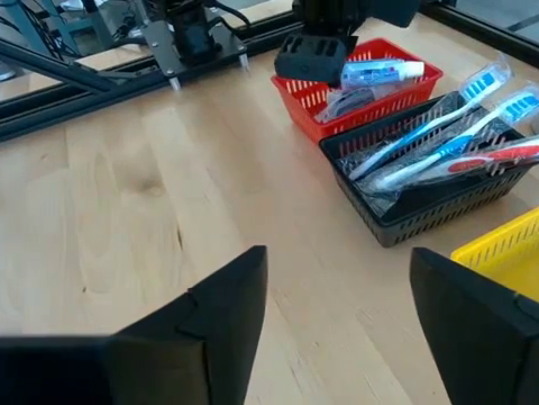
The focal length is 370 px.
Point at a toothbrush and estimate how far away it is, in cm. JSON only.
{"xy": [523, 105], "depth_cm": 30.9}
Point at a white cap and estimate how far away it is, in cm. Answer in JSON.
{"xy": [413, 68], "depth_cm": 36.9}
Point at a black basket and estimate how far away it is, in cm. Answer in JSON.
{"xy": [440, 203], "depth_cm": 26.8}
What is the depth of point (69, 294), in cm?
30.9
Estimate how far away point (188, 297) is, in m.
0.071
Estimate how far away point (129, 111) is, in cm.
49.4
